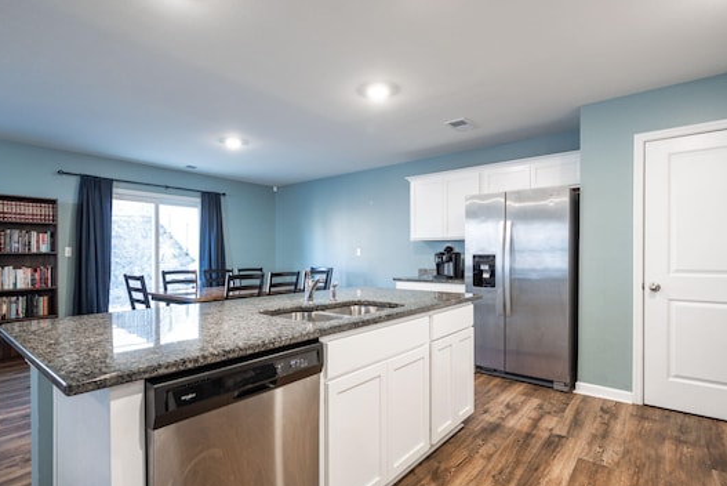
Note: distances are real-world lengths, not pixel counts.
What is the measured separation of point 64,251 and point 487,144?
5161 mm

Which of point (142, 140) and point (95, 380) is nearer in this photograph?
point (95, 380)

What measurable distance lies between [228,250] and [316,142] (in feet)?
9.35

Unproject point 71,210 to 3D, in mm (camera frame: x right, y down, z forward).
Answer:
(-3540, -393, 4610)

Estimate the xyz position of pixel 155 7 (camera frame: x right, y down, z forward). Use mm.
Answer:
(-1043, -1175, 1938)

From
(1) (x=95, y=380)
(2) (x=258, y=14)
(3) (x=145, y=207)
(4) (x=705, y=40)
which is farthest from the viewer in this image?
(3) (x=145, y=207)

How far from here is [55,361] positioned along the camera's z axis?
41.3 inches

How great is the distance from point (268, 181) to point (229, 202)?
73cm

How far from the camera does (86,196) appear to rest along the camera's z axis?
4.65 meters

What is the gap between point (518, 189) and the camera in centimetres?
390

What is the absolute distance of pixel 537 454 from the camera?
2.38 metres

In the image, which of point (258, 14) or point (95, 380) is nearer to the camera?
point (95, 380)

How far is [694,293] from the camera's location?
3012 millimetres

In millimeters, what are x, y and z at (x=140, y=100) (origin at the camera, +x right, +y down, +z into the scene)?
(-1803, -1149, 3110)

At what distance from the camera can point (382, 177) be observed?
580 cm

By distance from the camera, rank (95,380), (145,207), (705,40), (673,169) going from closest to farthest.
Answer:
(95,380) → (705,40) → (673,169) → (145,207)

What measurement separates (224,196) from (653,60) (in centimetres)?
551

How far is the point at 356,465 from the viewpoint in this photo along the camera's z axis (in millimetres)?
1735

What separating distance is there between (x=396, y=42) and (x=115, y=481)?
2.42 m

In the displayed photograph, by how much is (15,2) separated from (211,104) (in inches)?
56.3

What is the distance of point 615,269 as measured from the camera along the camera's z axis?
3.30m

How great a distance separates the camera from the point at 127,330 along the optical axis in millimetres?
1487

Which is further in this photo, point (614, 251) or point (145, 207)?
point (145, 207)
